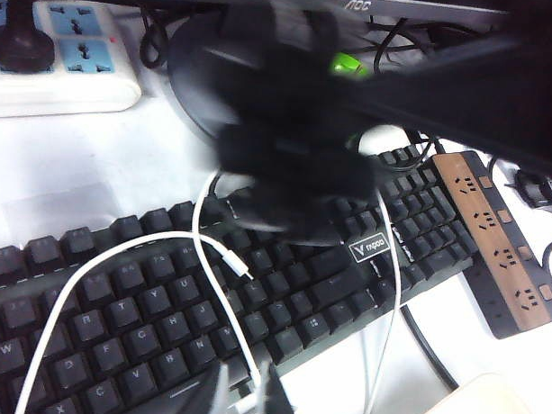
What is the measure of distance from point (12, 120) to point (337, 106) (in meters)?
0.261

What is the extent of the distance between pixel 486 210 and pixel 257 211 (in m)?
0.341

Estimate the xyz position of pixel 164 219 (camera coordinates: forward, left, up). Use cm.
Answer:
(26.8, 7.3, -0.8)

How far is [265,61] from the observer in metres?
0.157

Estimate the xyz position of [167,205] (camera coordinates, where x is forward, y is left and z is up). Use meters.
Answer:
(0.317, 0.083, 0.001)

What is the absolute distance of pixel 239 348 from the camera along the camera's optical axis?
253 mm

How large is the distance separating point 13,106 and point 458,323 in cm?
40.6

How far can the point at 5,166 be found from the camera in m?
0.284

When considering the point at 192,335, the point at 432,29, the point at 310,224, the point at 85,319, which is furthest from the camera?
the point at 432,29

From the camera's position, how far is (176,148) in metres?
0.346

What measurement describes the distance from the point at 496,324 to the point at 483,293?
0.030 metres

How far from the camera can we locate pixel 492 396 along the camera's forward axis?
31.4cm

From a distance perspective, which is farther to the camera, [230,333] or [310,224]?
[230,333]

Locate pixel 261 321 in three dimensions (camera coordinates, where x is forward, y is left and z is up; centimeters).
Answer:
(26.5, 0.9, -7.4)

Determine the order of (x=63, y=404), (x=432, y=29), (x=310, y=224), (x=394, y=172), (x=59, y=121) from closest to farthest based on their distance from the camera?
(x=310, y=224) → (x=63, y=404) → (x=59, y=121) → (x=394, y=172) → (x=432, y=29)

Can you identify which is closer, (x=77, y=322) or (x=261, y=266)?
(x=77, y=322)

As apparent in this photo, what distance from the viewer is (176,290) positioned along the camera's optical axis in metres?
0.252

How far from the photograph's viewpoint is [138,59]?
371 millimetres

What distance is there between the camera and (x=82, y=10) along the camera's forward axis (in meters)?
0.334

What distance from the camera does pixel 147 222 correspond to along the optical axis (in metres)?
0.263

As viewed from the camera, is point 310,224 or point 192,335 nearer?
point 310,224

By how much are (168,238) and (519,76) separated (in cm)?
20.6

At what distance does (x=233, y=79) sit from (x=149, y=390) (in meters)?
0.169
